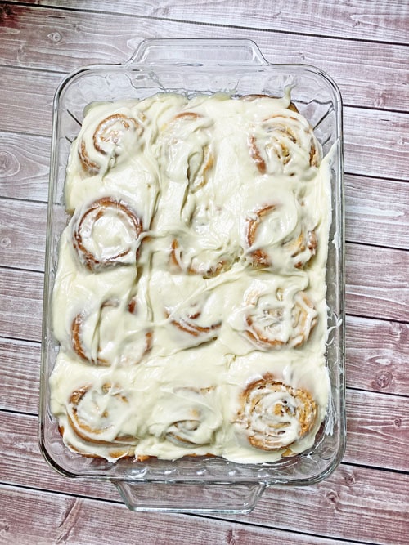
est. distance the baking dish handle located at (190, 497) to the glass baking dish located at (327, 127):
33.6 centimeters.
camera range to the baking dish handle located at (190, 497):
77.8 centimeters.
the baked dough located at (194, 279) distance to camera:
70.5 centimeters.
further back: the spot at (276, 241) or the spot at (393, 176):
The spot at (393, 176).
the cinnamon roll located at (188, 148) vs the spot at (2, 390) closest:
The cinnamon roll located at (188, 148).
